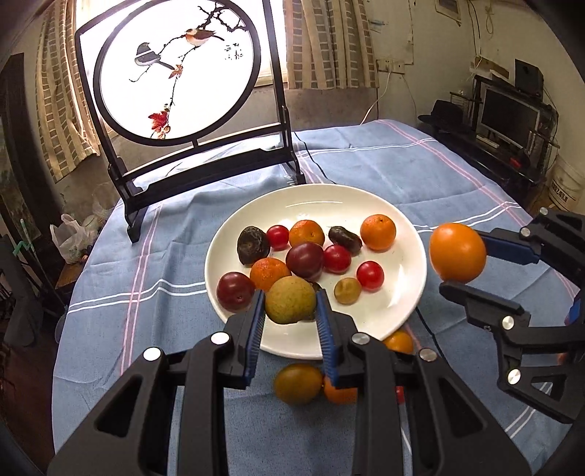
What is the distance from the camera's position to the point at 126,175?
0.339 meters

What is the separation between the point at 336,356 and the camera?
74mm

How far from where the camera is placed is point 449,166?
0.407 metres

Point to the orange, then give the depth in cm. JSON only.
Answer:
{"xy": [458, 252], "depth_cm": 9.6}

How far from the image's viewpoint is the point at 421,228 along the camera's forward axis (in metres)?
0.281

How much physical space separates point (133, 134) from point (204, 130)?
0.134m

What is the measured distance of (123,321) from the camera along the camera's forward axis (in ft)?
0.749

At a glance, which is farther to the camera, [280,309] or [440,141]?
[440,141]

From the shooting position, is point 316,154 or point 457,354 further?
point 316,154

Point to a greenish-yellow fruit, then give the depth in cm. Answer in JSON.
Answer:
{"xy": [298, 383], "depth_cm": 15.0}

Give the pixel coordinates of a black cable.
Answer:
(321, 170)

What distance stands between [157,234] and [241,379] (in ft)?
1.193

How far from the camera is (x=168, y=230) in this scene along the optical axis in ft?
1.160

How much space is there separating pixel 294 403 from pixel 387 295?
14.4 centimetres

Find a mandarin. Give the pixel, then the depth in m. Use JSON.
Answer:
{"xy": [338, 394], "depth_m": 0.141}

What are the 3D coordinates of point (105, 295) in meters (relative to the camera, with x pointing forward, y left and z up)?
(0.257, 0.287, -0.086)

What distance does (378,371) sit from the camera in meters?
0.061

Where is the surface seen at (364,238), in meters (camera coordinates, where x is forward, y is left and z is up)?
(0.261, -0.090, 0.002)

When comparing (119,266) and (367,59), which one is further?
(367,59)

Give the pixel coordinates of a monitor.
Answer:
[510, 117]

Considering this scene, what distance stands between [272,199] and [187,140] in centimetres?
19.9

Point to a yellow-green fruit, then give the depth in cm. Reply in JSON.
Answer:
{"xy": [290, 299], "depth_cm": 10.8}

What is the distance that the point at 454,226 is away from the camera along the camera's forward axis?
10.3 cm
